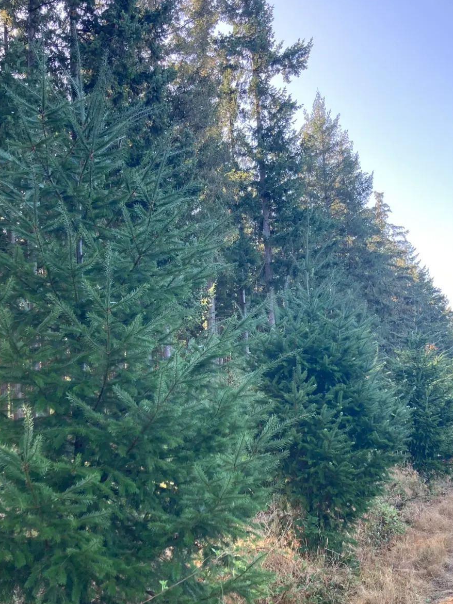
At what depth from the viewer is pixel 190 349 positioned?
451 centimetres

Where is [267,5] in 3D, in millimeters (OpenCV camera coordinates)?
(1653, -12123, 22797)

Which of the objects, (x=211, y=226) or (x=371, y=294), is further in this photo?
(x=371, y=294)

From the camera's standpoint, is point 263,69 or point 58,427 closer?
point 58,427

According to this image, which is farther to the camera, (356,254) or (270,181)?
(356,254)

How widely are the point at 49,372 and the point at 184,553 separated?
1.61 m

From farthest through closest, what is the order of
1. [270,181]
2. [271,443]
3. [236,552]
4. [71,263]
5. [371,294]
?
1. [371,294]
2. [270,181]
3. [236,552]
4. [271,443]
5. [71,263]

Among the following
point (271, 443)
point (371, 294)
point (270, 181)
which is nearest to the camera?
point (271, 443)

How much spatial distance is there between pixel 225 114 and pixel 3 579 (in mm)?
22054

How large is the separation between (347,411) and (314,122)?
26.9 metres

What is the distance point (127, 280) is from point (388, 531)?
7.90m

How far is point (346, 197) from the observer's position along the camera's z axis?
31.1m

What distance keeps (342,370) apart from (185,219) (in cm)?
807

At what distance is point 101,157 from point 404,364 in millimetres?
14131

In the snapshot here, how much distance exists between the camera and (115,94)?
13.3 m

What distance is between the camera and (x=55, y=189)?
13.4 ft

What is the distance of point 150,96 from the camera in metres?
13.7

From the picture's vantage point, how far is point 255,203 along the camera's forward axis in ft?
71.4

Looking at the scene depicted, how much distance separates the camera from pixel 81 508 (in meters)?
2.68

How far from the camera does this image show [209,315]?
17.7 m

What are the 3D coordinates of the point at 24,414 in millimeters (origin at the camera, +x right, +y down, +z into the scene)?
(-1506, 841, 3721)

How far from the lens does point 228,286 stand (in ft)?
78.5

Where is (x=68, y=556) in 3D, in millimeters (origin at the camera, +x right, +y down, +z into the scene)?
(-914, 1471, 2810)
